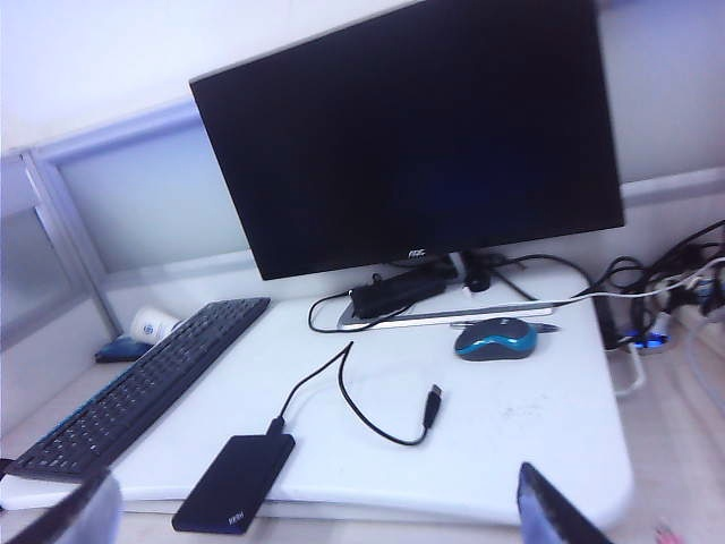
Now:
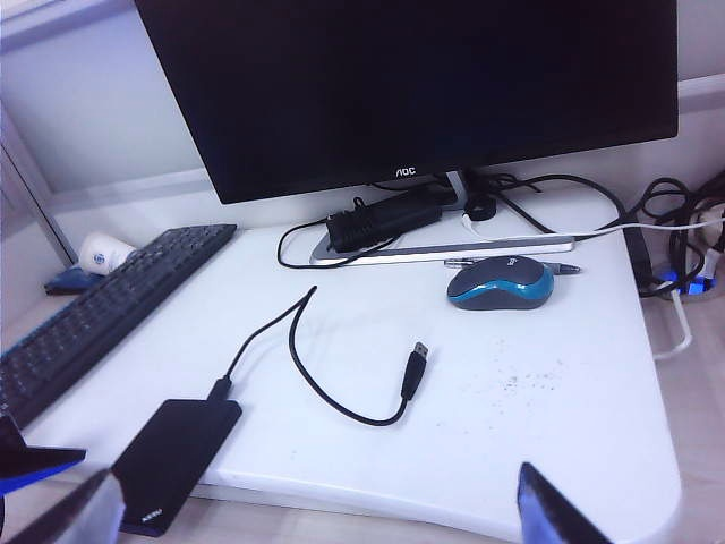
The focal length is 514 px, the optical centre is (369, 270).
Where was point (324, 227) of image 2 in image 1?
[348, 298]
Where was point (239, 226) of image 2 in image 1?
[272, 299]
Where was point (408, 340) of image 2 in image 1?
[425, 384]
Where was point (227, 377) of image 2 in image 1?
[280, 417]
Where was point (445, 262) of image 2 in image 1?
[451, 324]
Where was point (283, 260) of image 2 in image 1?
[314, 325]
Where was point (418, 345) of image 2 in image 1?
[434, 386]
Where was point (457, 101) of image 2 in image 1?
[456, 200]
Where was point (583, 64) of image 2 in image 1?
[550, 174]
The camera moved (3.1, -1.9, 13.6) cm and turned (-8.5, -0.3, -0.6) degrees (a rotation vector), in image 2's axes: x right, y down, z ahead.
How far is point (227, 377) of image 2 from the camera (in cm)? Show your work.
In image 1: (280, 417)
Lens distortion: small
Corrected for the turn = (280, 417) rotated by (8.5, 0.3, 0.6) degrees = (284, 336)
Shift in x = 284 - 227 = 57 px
Pixels from centre = 284 - 369 = -85 px
Depth = (focal length × move right - pixels from centre × move ahead) / shift = (514 × 3.1 - (-85) × 13.6) / 57 = (1593.4 - (-1156)) / 57 = 2749.4 / 57 = 48.2 cm
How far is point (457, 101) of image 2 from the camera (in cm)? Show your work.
In image 1: (456, 200)
Lens distortion: small
Corrected for the turn = (456, 200) rotated by (8.5, 0.3, 0.6) degrees = (463, 121)
Shift in y = 121 - 101 = 20 px
Pixels from centre = 121 - 270 = -149 px
Depth = (focal length × move down - pixels from centre × move ahead) / shift = (514 × (-1.9) - (-149) × 13.6) / 20 = (-976.6 - (-2026.4)) / 20 = 1049.8 / 20 = 52.5 cm
